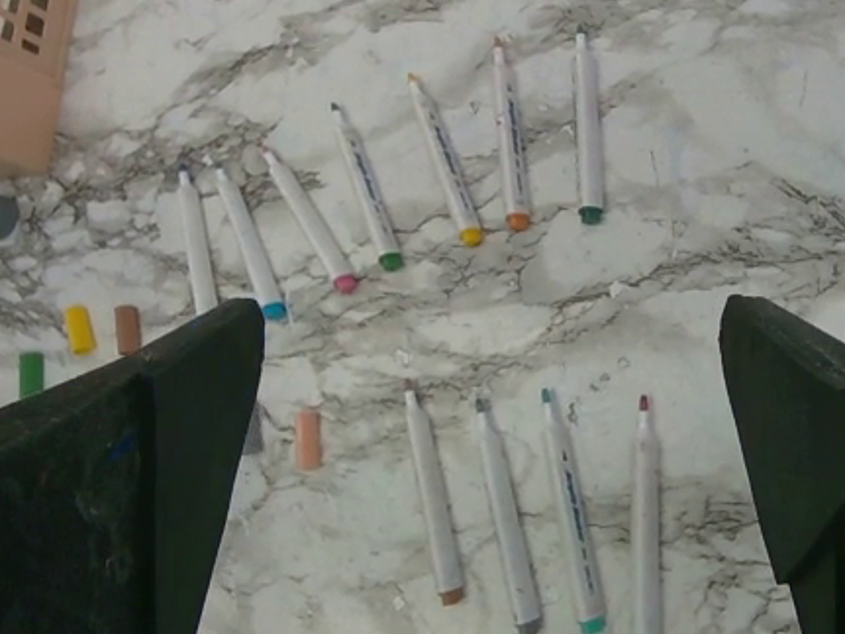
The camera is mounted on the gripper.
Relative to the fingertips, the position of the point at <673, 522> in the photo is lower.
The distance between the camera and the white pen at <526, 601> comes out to 0.36 meters.
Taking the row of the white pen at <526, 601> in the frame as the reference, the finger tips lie above it.
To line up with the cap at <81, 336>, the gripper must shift left.
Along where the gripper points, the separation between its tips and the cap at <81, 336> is 0.18 meters.
